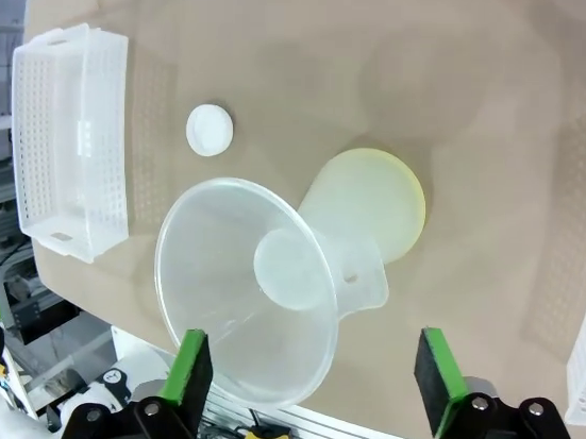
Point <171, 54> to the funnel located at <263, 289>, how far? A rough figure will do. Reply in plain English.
Best guess: 0.32 m.

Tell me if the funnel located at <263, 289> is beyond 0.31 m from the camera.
no

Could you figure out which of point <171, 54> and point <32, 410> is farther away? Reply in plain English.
It's point <32, 410>.

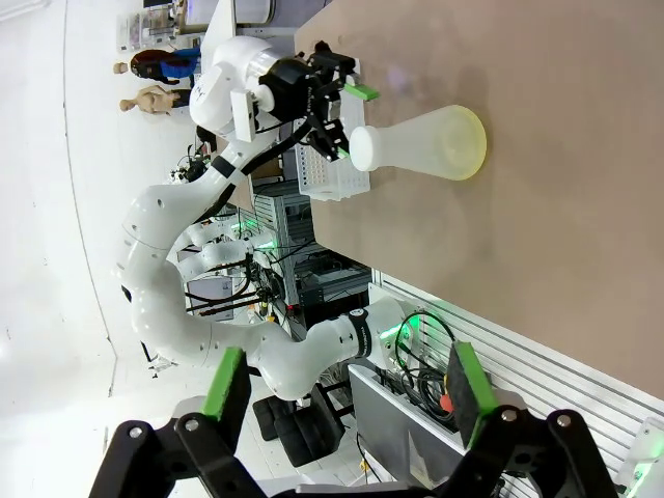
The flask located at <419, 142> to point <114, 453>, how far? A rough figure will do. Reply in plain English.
Best guess: 0.40 m.

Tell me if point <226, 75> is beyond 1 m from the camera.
no

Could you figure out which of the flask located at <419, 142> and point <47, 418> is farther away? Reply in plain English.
It's point <47, 418>.

